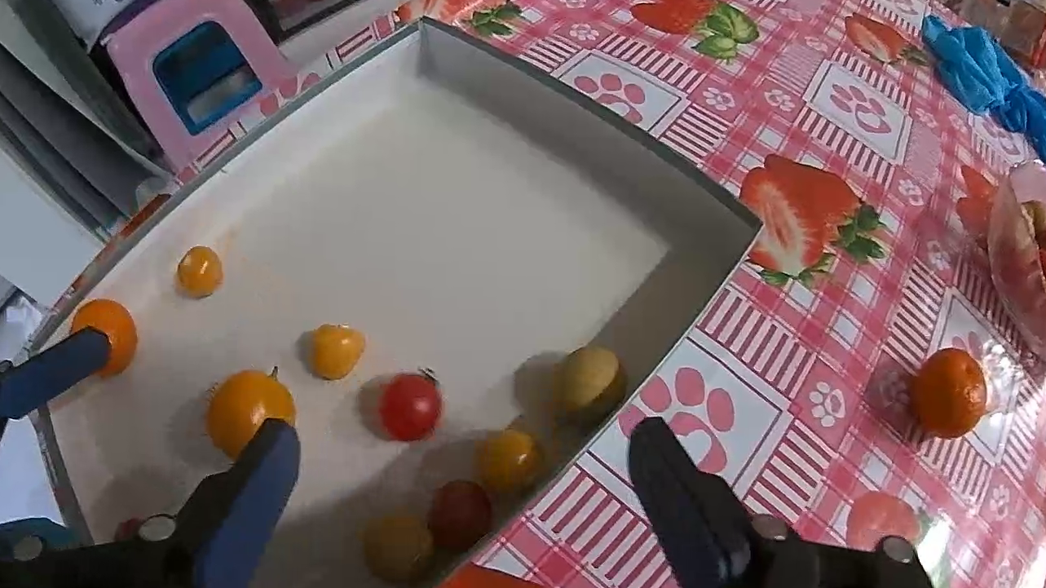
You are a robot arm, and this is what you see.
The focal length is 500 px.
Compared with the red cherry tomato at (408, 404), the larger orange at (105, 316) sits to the left in the photo.
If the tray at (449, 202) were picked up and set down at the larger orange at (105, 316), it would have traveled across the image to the left.
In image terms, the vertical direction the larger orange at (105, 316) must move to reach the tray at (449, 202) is up.
